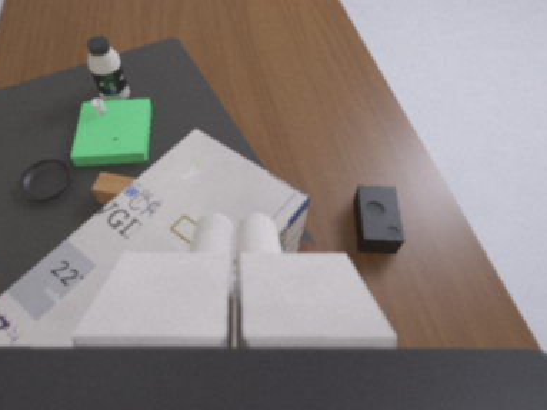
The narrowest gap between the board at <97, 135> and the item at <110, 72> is 0.016 meters.
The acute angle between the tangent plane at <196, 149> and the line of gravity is 90°.
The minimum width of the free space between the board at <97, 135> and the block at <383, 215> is 0.286 meters.
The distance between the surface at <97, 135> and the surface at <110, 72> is 0.098 meters.
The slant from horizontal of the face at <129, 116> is 0°.
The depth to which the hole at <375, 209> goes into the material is 0.004 meters.
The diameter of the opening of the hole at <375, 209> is 0.023 meters.
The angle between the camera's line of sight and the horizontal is 56°.
